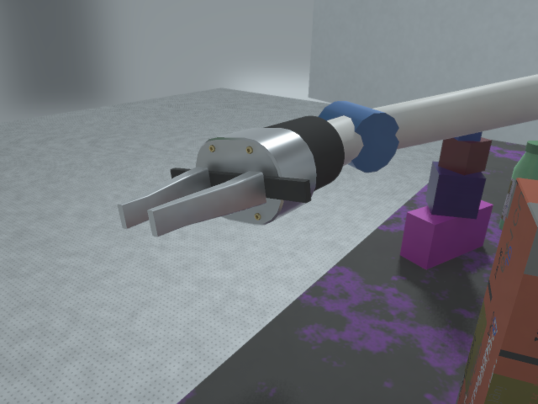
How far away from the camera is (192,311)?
1.55 metres

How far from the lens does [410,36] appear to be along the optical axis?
4.32 m

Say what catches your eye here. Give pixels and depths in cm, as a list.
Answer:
- cube (454, 193): 53.5 cm

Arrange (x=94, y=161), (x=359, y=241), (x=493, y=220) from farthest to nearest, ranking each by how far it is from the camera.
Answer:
(x=94, y=161)
(x=359, y=241)
(x=493, y=220)

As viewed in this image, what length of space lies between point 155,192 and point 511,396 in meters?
0.23

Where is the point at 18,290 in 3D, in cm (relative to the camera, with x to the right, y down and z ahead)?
(-95.3, 33.8, 163.7)

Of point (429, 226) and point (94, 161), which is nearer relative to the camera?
point (429, 226)

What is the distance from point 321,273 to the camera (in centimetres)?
179.9

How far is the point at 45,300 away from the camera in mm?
1584

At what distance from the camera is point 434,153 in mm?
3488

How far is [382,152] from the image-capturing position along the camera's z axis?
1.284ft

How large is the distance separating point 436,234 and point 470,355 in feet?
0.79

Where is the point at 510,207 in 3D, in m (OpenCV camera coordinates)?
(0.149, 0.003, 0.264)

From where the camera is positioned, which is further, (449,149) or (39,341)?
(39,341)

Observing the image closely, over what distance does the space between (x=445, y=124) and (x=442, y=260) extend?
0.24 meters

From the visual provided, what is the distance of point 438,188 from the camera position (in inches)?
21.12

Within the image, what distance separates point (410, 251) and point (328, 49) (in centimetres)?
515.7

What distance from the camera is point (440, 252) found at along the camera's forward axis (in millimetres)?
554
